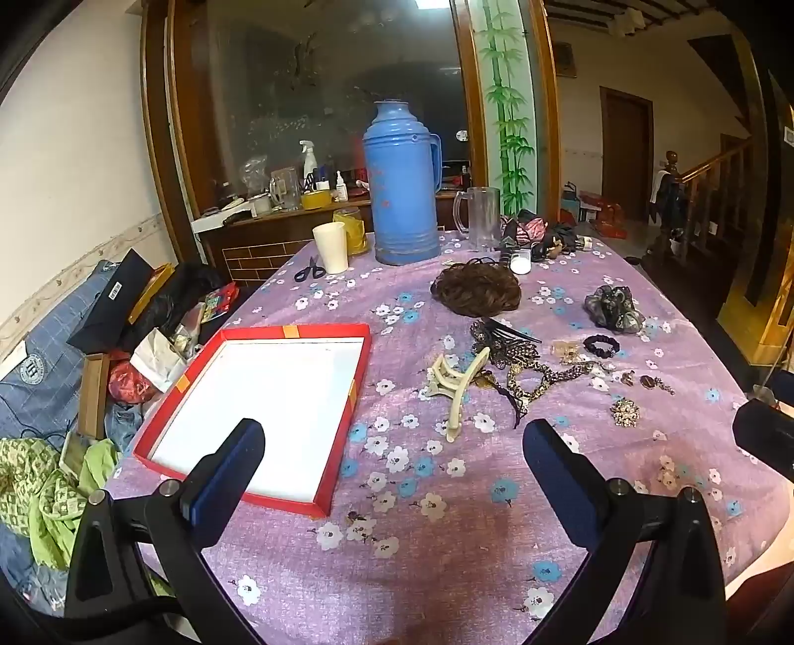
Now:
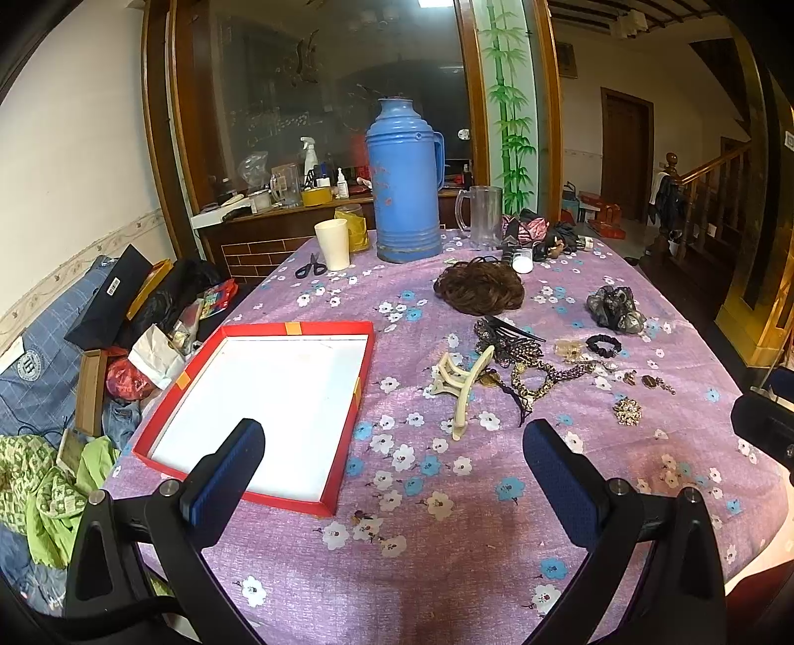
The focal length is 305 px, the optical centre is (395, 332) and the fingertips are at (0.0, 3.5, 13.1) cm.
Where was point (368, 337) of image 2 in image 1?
[364, 339]
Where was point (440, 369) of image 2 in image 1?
[434, 371]
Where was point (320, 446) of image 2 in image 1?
[315, 448]
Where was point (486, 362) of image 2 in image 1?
[481, 363]
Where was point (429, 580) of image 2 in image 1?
[421, 581]
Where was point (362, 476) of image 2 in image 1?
[357, 477]
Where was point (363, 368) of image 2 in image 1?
[358, 371]
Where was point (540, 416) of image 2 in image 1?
[538, 416]
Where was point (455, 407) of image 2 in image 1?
[450, 408]
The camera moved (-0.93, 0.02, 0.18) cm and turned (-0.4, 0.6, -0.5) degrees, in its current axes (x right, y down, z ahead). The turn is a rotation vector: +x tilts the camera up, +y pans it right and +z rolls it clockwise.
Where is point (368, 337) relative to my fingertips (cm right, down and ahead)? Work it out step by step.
Match in image 1: (364, 339)
Lens distortion: small
Corrected for the turn = (364, 339) rotated by (0.4, -0.6, 0.5) degrees = (361, 337)
Parallax in x = 361 - 368 = -7 px, too small to triangulate
Estimated depth ≈ 39.0 cm
Right of the camera = (x - centre x) · depth / focal length = (368 - 395) · 39.0 / 305 = -3.5 cm
Down from the camera = (y - centre y) · depth / focal length = (337 - 332) · 39.0 / 305 = 0.6 cm
Offset = (right, down, depth) - fingertips = (-3.5, 0.6, 39.0) - (0.0, 3.5, 13.1) = (-3.5, -2.9, 25.9) cm
Between the fingers? no
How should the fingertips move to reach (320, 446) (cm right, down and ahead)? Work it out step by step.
Match in image 1: (315, 448)
Lens distortion: small
Corrected for the turn = (315, 448) rotated by (0.4, -0.6, 0.5) degrees = (311, 445)
Parallax in x = 311 - 320 = -9 px, too small to triangulate
Estimated depth ≈ 28.5 cm
Right of the camera ≈ -7.5 cm
Down from the camera ≈ 11.5 cm
Offset = (right, down, depth) - fingertips = (-7.5, 11.5, 28.5) - (0.0, 3.5, 13.1) = (-7.5, 8.0, 15.4) cm
Between the fingers? no
